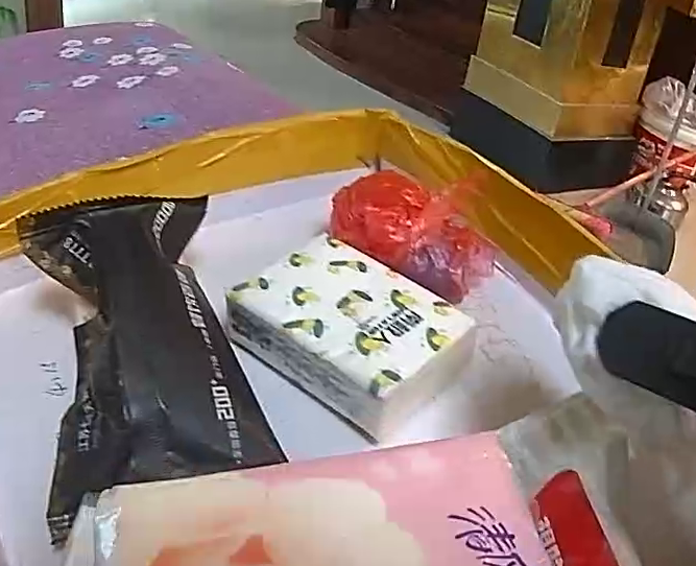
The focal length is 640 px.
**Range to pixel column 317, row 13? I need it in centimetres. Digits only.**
377.3

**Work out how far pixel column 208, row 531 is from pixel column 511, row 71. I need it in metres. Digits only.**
2.208

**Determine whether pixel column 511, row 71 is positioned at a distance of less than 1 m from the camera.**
No.

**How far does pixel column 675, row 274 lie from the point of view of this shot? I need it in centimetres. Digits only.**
186.8

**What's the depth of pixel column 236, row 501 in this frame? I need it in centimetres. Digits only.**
10.1

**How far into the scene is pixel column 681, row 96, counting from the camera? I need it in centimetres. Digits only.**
206.0

